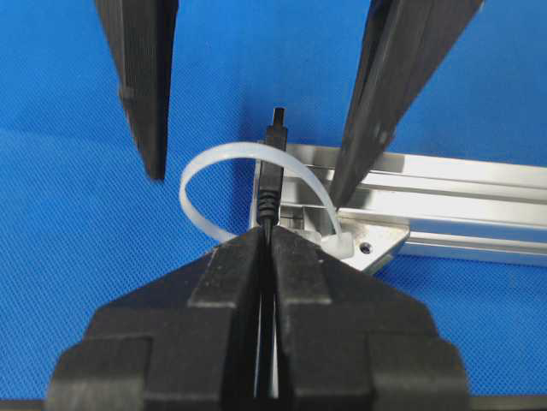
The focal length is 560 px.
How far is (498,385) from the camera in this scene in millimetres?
197

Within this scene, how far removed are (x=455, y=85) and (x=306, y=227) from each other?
0.451 feet

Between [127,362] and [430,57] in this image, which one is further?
[430,57]

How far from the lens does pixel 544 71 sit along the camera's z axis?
0.288 m

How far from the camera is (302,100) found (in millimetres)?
264

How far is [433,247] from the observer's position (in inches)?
8.32

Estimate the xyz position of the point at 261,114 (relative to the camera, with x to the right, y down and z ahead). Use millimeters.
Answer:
(-4, -46, 257)

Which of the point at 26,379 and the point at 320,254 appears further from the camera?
the point at 26,379

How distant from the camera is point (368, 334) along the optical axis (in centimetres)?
8.2

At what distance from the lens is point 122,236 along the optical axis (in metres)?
0.218

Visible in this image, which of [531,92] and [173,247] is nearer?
[173,247]

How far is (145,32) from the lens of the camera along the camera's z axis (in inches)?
4.31

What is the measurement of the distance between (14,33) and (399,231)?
0.691ft

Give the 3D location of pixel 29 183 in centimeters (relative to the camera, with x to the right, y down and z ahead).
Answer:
(-9.8, -1.2, 22.7)

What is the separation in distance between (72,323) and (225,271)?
108mm

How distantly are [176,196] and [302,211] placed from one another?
0.062 metres

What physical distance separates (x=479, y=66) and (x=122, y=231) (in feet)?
0.649

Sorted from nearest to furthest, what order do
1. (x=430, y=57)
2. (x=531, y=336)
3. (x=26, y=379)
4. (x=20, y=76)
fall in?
(x=430, y=57), (x=26, y=379), (x=531, y=336), (x=20, y=76)

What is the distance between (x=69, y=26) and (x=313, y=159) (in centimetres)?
15.7

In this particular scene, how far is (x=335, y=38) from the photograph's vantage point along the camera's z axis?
290mm

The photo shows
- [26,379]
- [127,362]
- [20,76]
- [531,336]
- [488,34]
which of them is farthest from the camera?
[488,34]

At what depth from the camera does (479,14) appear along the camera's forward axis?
31.1 centimetres

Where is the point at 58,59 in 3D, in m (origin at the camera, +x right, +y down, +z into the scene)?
(-0.102, -0.074, 0.267)
